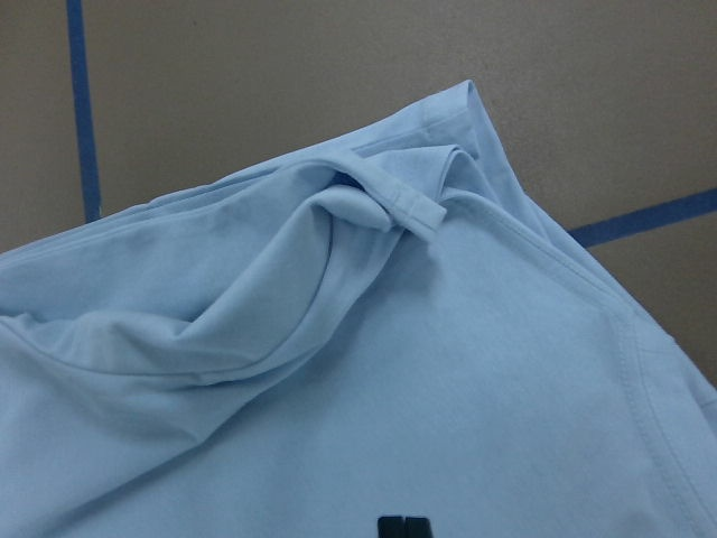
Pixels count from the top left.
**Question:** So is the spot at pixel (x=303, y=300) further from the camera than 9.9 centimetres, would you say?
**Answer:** yes

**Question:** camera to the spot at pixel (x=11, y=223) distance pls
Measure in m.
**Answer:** 0.256 metres

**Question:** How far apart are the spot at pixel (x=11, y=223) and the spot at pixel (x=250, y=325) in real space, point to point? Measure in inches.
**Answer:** 5.3 inches

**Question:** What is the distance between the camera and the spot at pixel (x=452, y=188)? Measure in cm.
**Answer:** 24.2 centimetres

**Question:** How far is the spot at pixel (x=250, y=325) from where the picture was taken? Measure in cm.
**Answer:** 23.0 centimetres

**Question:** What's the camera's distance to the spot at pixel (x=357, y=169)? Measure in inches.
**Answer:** 9.2 inches

